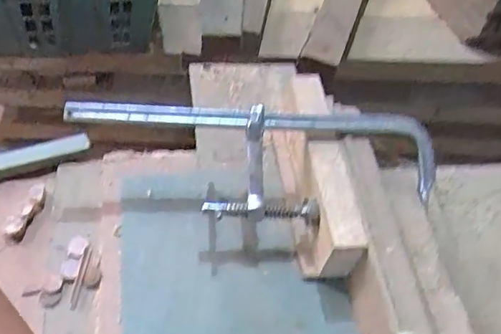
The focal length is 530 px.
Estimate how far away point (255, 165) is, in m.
0.473
